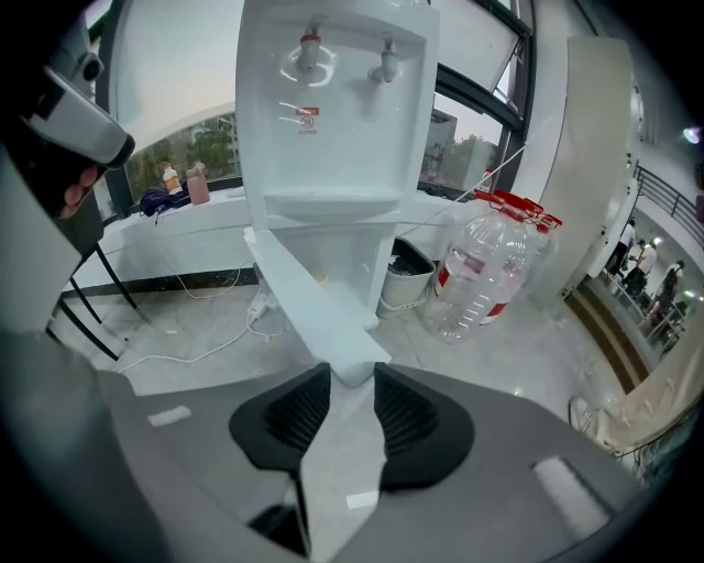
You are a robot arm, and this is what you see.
which is deeper pixel column 218, row 238 or the flat white cabinet door at column 315, row 302
pixel column 218, row 238
How far back from the lens is pixel column 469, row 307, in m?
0.439
From where this photo was taken, how far away is pixel column 499, row 355, in m?
0.509
Pixel column 458, row 257 or pixel column 402, row 355, farther from camera?
pixel column 402, row 355
Checking: how far is pixel column 311, row 196 from my camera right now, in m?
0.216
